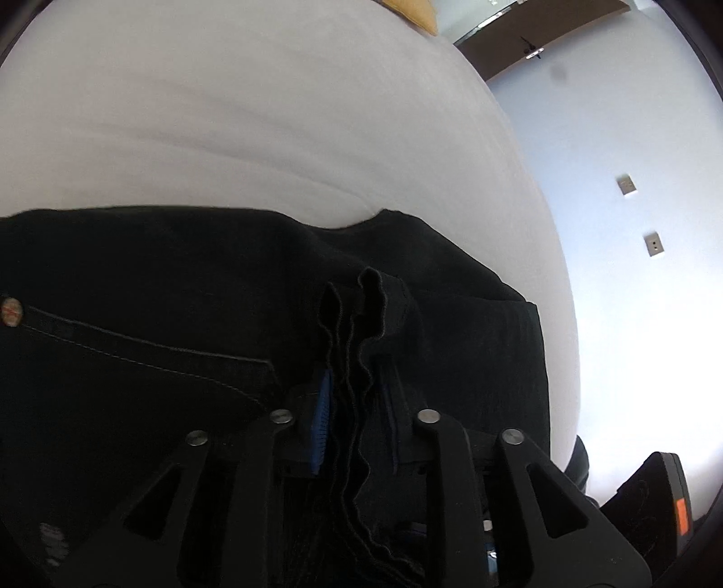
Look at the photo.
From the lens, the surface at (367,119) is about 9.5 inches away.
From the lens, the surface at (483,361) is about 8.0 inches away.
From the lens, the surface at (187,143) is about 5.0 inches away.
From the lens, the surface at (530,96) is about 57.9 inches away.
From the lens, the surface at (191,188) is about 4.9 inches away.
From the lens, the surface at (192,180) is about 5.0 inches away.
